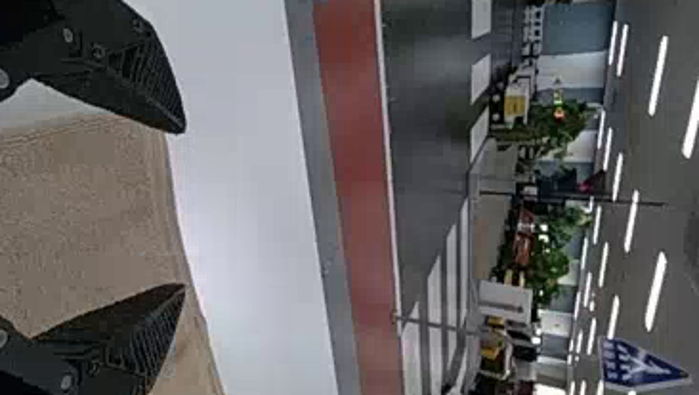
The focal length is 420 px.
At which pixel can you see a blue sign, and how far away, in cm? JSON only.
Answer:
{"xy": [644, 365], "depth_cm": 275.9}

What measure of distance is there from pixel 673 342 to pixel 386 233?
175.32 inches

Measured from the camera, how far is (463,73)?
573.1 centimetres

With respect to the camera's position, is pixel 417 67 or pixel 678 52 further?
pixel 678 52

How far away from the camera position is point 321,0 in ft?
7.12

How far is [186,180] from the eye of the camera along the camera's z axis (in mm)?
360

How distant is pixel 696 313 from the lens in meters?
4.62

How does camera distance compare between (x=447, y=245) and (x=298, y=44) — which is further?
(x=447, y=245)

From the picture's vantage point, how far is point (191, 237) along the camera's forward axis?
0.37m

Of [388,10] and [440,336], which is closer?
[388,10]

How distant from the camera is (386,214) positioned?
3357 millimetres

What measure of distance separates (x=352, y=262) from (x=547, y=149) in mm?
7051

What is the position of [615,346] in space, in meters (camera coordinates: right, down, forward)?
(1.903, 1.067, 2.965)

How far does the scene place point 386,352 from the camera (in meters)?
3.60

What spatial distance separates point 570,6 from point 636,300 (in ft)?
31.33

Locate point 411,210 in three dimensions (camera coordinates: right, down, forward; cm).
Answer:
(58.6, 12.9, 396.2)

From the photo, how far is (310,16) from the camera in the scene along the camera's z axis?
6.837 ft

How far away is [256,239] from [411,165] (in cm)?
349.4
